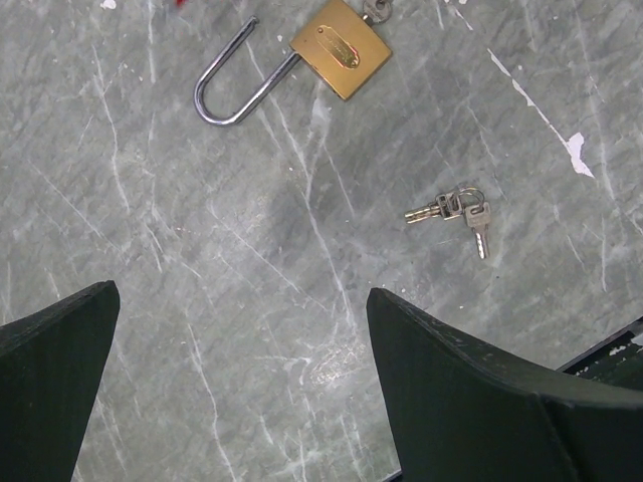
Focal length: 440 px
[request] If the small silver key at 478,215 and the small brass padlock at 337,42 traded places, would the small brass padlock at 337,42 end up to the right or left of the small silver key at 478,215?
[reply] right
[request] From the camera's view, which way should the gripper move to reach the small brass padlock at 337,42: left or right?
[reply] right
